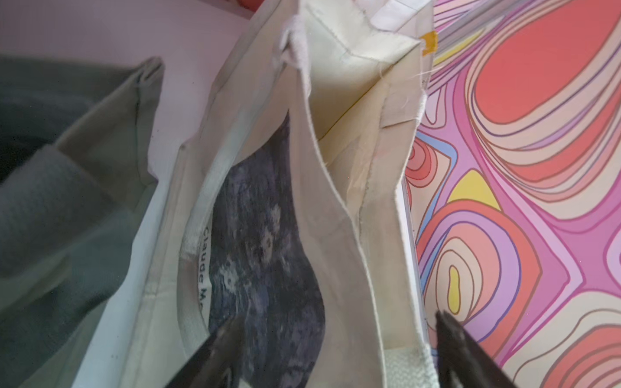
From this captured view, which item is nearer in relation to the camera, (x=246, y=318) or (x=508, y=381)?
(x=508, y=381)

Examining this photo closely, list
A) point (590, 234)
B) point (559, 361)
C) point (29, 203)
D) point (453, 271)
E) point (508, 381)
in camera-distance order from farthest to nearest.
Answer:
point (453, 271), point (559, 361), point (590, 234), point (29, 203), point (508, 381)

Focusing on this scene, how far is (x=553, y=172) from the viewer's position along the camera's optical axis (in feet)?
1.543

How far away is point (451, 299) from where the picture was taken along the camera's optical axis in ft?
2.098

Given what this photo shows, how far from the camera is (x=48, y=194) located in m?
0.111

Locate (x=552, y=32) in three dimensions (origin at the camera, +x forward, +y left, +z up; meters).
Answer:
(0.469, -0.444, 0.276)

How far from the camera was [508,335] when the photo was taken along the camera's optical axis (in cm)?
53.6

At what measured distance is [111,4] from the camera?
41.0cm

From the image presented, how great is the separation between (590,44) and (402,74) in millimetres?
463

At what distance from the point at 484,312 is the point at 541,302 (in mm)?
110

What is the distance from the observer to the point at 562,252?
46.1cm

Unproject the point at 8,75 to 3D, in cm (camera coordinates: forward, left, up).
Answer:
(11.2, 10.8, 4.0)

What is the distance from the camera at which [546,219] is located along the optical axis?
0.480m

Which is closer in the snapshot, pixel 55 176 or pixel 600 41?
pixel 55 176

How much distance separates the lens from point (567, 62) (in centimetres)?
45.0

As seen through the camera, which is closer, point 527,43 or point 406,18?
point 406,18

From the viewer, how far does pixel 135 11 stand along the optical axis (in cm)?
42.5

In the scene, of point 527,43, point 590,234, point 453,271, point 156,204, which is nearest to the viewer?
point 156,204

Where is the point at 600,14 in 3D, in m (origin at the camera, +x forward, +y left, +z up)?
(0.411, -0.478, 0.276)

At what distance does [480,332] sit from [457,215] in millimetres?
222

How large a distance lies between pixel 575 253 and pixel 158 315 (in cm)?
61.8

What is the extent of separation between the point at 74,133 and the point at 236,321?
0.089 meters

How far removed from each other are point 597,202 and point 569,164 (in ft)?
0.222
